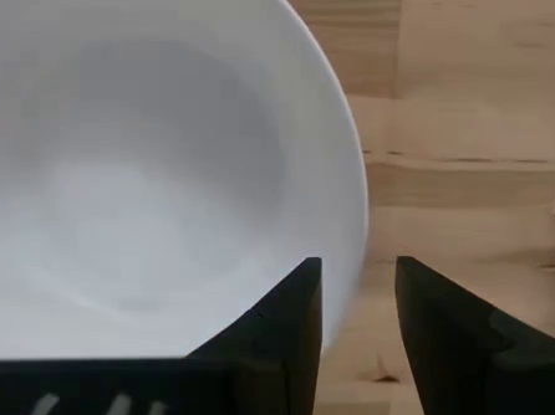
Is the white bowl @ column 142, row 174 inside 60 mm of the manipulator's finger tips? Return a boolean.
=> False
